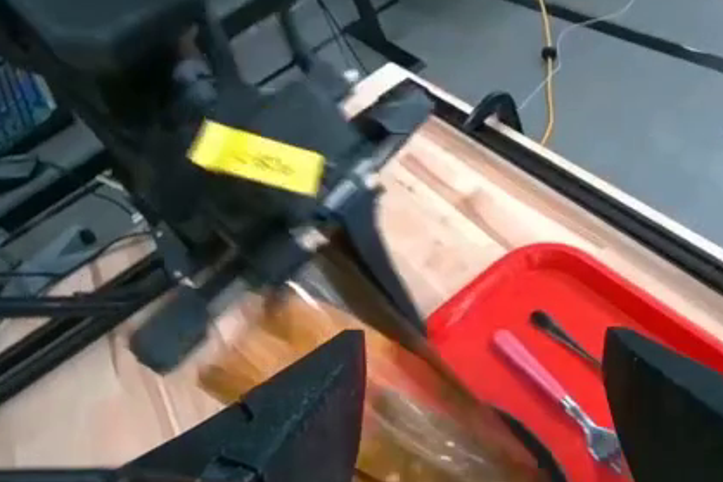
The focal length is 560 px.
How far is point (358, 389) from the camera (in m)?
0.097
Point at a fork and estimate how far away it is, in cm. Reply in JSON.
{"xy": [505, 346], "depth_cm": 54.0}
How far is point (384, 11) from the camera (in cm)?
339.2
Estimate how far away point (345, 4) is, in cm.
345.4
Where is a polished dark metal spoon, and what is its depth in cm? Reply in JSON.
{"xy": [543, 322], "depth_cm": 54.8}
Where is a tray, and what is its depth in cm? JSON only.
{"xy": [549, 279], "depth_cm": 58.3}
